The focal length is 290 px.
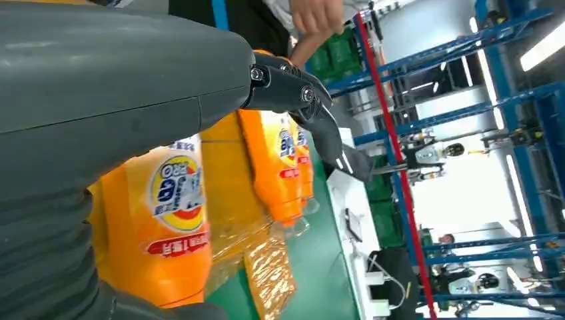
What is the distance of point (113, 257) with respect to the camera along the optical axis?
9.28 inches

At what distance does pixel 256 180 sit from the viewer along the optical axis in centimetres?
45.5

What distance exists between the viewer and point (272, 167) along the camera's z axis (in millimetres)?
440

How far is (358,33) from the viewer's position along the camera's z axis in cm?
238.3

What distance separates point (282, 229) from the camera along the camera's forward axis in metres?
0.53

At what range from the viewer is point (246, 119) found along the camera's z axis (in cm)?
45.2
